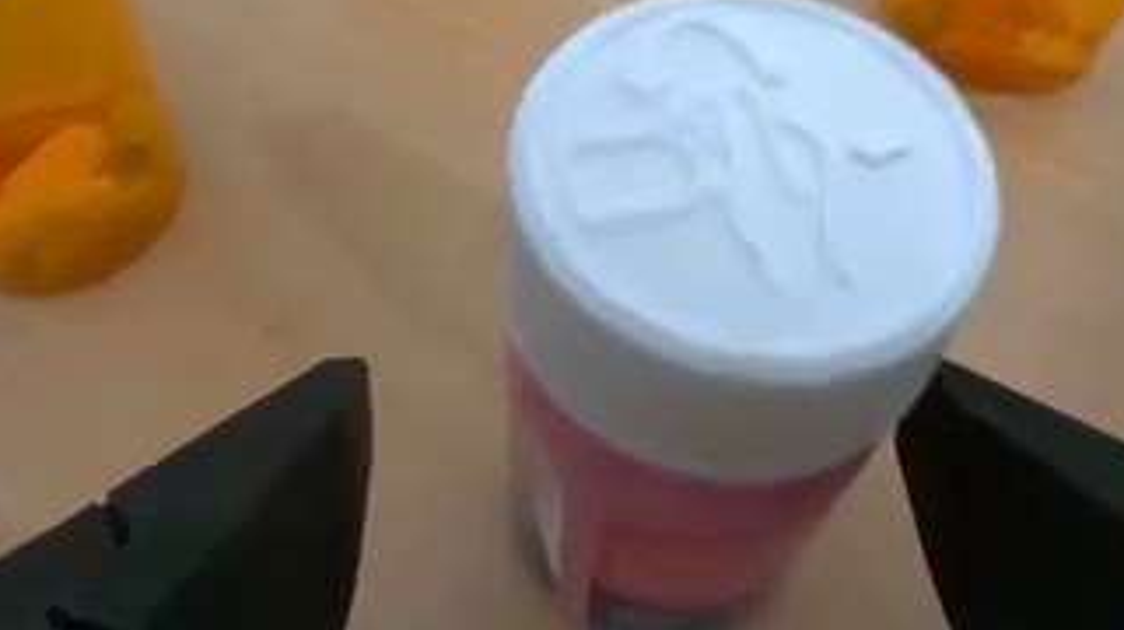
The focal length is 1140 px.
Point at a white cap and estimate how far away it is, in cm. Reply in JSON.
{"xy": [754, 201], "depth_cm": 8.4}
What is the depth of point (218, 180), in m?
0.179
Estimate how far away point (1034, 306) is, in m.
0.171
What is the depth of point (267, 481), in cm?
7.8
